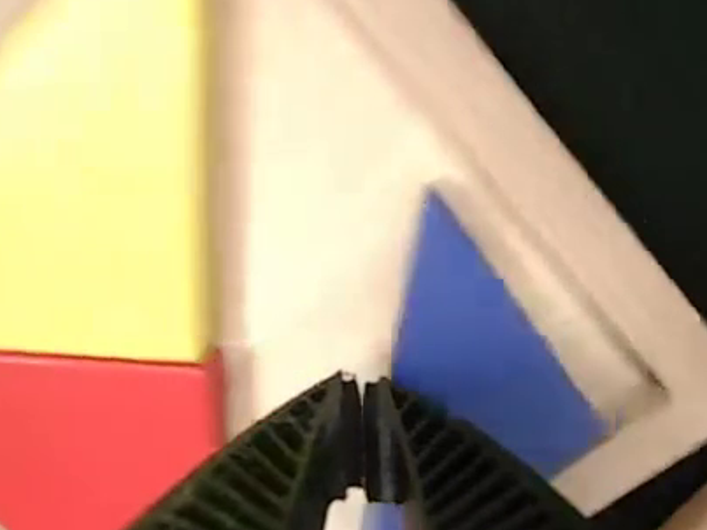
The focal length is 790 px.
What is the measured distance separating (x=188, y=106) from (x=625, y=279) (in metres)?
0.07

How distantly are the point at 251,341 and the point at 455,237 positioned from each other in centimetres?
3.9

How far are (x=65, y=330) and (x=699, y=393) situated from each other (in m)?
0.10

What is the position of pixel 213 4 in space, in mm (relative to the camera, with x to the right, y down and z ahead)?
(-20, -36, 115)

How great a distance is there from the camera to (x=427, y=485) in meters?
0.10

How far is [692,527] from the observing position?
0.435ft

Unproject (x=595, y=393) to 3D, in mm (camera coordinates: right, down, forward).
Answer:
(41, 22, 131)

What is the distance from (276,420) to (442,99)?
5.2cm

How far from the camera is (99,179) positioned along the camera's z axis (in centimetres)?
12.2

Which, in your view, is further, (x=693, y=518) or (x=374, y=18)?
(x=693, y=518)

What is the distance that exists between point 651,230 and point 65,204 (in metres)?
0.09

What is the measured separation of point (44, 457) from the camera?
5.36 inches

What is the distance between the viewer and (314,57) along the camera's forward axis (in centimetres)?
11.7

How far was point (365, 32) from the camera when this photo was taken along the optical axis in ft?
0.37

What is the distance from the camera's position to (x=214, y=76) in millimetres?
119

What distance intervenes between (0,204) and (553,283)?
85 millimetres

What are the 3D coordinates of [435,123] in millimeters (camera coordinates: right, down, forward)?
(12, -21, 118)

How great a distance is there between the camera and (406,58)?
0.11m

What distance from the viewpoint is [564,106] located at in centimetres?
11.8
